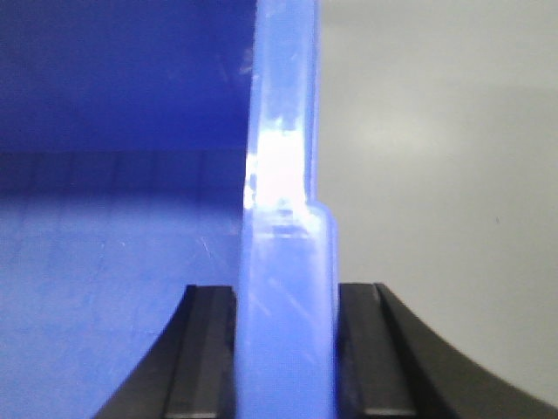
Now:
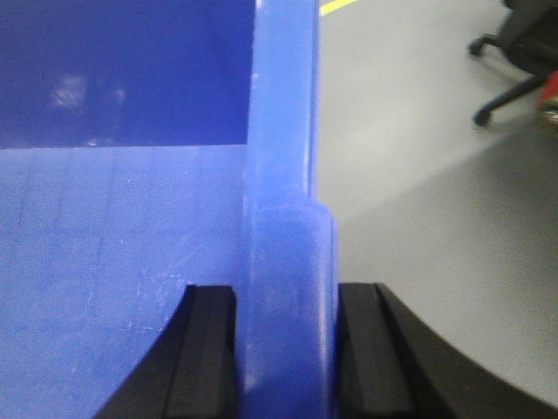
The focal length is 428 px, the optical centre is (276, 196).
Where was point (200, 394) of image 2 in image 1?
on the gripper
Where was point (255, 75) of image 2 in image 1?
[257, 79]
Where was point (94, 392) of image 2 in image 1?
[95, 395]
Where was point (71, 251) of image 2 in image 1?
[73, 254]
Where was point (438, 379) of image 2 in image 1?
on the gripper
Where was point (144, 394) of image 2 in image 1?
on the gripper
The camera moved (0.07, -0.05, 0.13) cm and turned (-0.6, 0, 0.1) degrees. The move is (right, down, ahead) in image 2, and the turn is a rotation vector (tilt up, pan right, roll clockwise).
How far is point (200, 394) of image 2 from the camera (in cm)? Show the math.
In image 1: it moves with the camera, so can't triangulate
Depth by eye ≈ 7.5 cm
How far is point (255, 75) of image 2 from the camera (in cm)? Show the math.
In image 1: (257, 79)
Lens distortion: small
Without the rotation = (257, 79) rotated by (0.6, 0, -0.1) degrees = (257, 74)
Parallax in x = 257 − 255 = 2 px, too small to triangulate
Depth by eye ≈ 12.8 cm
